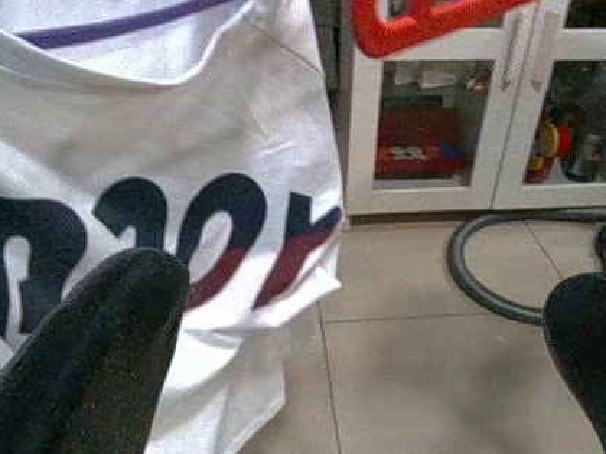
> checking depth order, pixel x=159, y=333 or the white printed shirt at x=81, y=172 nearer the camera?
Pixel x=159, y=333
> Does pixel x=139, y=300 lie farther from the camera than pixel x=433, y=424?
No
> What's the range from the camera to pixel x=29, y=193?
0.280 m
> What depth does the camera see pixel x=561, y=7 at?
1.033 m
> Report the depth value at pixel x=111, y=0.
0.277 m
> What's the range from the camera to pixel x=113, y=359?
0.073 m
